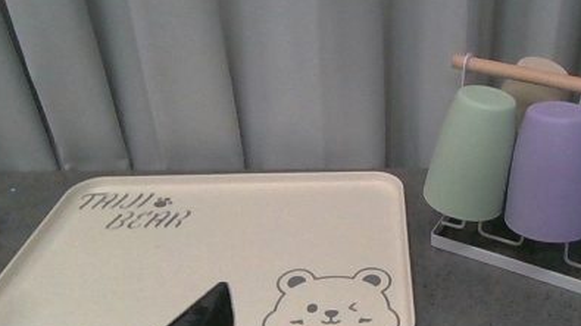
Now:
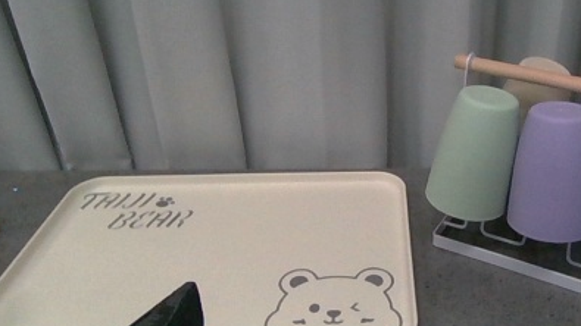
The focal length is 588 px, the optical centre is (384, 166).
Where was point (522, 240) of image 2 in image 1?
[520, 239]
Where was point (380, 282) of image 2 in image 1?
[377, 282]
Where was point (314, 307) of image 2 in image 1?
[311, 307]
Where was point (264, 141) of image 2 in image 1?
[262, 142]
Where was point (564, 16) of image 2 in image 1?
[561, 16]
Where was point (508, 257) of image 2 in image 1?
[505, 257]
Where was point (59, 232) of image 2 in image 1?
[57, 233]
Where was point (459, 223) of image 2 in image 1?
[457, 223]
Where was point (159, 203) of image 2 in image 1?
[157, 203]
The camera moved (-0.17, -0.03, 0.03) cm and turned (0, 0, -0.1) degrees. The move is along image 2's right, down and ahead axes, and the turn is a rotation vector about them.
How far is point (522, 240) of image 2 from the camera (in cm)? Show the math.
In image 1: (520, 239)
Lens distortion: small
Without the rotation = (520, 239) rotated by (0, 0, 0.1) degrees = (520, 239)
Shift in x = 520 - 522 = -2 px, too small to triangulate
Depth ≈ 57.1 cm
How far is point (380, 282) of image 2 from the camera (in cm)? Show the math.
In image 1: (377, 282)
Lens distortion: small
Without the rotation = (377, 282) rotated by (0, 0, 0.1) degrees = (377, 282)
Shift in x = 377 - 380 = -3 px, too small to triangulate
Depth ≈ 54.0 cm
